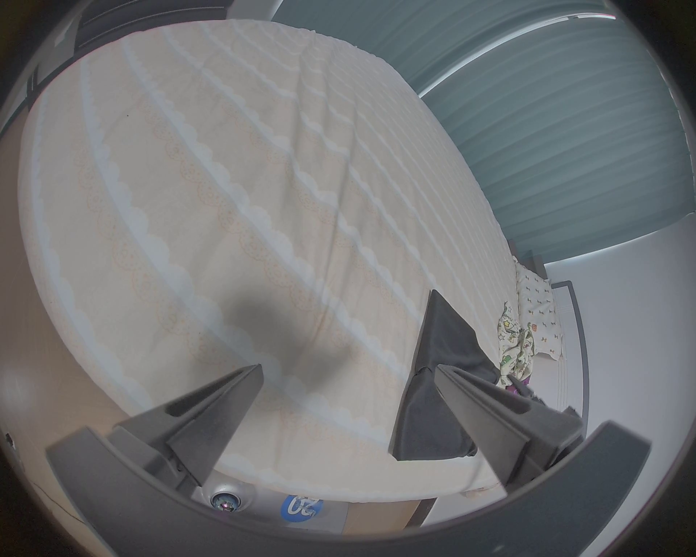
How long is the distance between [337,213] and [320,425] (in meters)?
0.202

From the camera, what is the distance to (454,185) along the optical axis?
0.525 metres

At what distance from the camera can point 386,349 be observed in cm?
19.6

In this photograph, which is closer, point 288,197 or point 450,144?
point 288,197

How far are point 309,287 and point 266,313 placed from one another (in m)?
0.042

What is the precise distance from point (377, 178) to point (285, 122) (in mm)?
148

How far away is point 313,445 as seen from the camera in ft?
0.403

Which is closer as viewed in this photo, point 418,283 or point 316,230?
point 316,230

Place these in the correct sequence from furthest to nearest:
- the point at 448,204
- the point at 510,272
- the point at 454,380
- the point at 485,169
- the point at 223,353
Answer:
1. the point at 485,169
2. the point at 510,272
3. the point at 448,204
4. the point at 223,353
5. the point at 454,380

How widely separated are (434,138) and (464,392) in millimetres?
825

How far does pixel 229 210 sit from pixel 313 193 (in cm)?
8.4

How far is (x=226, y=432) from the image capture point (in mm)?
54

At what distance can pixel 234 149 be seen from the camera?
0.138 meters

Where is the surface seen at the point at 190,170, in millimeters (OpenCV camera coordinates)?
(-127, -88, 112)

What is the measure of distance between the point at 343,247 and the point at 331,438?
18.0cm

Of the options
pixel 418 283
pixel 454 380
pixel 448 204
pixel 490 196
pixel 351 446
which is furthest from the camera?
pixel 490 196

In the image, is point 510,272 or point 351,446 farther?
point 510,272

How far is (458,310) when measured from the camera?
327 millimetres

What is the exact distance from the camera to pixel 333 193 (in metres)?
0.196

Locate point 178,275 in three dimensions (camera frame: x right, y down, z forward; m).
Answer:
(-0.111, -0.002, 0.099)

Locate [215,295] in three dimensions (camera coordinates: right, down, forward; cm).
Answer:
(-8.9, 1.1, 11.3)

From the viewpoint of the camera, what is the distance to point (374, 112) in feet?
1.057

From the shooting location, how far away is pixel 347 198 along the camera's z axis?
208 millimetres
